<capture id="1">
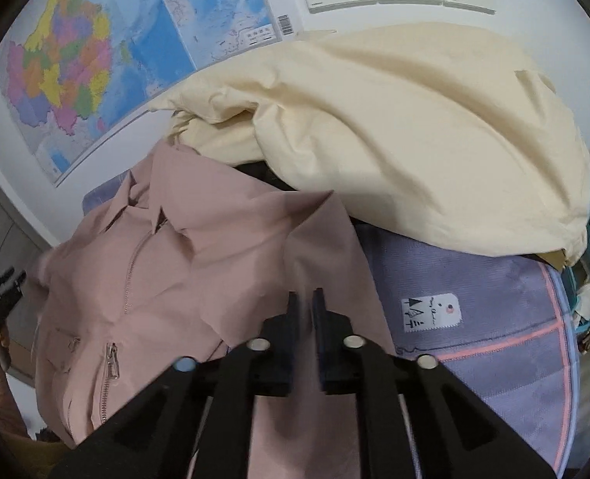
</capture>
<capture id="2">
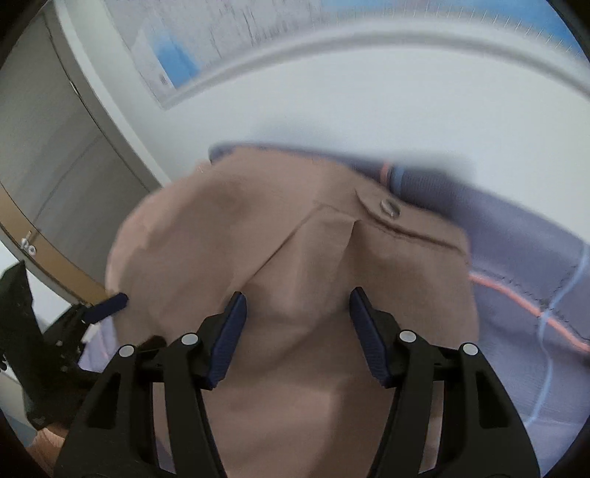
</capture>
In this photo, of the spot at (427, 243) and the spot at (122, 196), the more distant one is the spot at (122, 196).
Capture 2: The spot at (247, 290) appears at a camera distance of 4.7 inches.
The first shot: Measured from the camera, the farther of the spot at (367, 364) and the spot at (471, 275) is the spot at (471, 275).
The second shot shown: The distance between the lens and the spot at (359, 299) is 3.9 inches.
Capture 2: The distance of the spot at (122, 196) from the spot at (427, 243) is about 45.7 inches.
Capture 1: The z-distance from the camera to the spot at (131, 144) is 15.1 inches.
